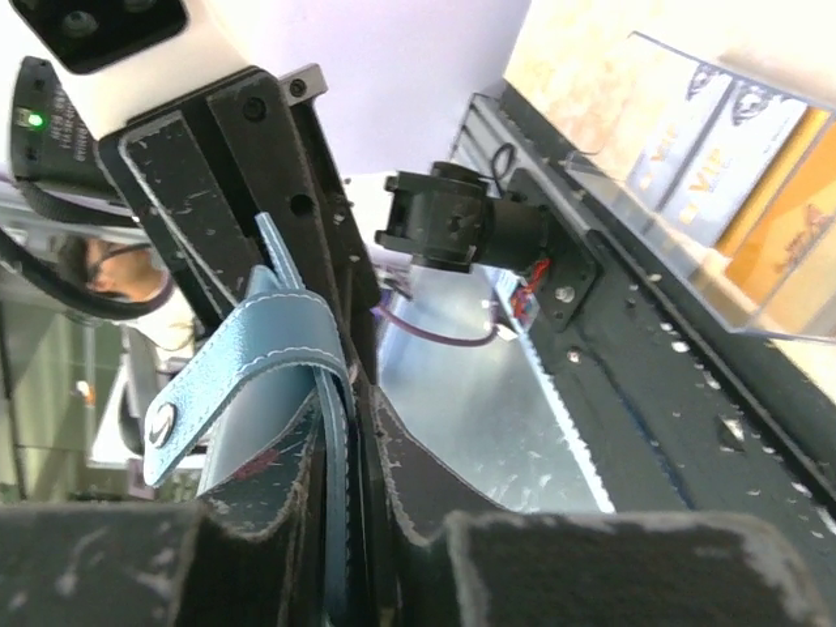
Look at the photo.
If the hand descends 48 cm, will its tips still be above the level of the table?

Nope.

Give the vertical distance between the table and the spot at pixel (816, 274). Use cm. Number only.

2.7

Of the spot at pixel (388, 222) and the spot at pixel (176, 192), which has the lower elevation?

spot at pixel (388, 222)

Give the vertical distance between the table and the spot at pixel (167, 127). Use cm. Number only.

30.6

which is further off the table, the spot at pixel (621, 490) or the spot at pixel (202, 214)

spot at pixel (202, 214)

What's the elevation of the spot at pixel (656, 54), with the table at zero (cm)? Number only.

0.0

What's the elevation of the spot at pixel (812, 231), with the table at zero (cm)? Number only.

2.7

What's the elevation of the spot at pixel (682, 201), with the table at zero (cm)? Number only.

2.0

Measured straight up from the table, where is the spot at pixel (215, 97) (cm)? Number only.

29.4

